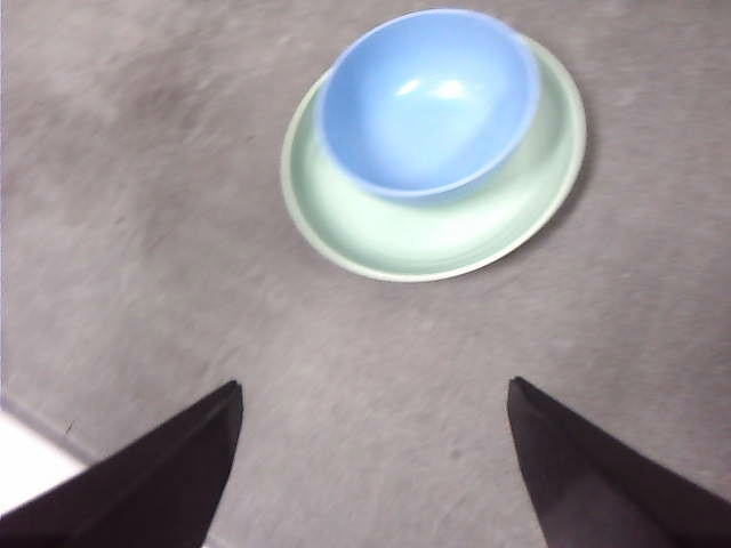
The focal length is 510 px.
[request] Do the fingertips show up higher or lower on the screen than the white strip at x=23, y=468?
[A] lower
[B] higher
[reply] [B] higher
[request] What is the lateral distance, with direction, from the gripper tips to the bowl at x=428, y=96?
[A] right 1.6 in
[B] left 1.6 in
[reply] [A] right 1.6 in
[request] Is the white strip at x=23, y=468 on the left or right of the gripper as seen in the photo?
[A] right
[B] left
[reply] [B] left
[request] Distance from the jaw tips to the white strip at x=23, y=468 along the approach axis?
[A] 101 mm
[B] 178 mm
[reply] [B] 178 mm
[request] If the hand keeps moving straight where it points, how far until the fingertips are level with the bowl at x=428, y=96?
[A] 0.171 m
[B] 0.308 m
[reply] [B] 0.308 m
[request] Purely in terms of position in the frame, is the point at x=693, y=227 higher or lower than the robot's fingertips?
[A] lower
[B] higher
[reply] [B] higher
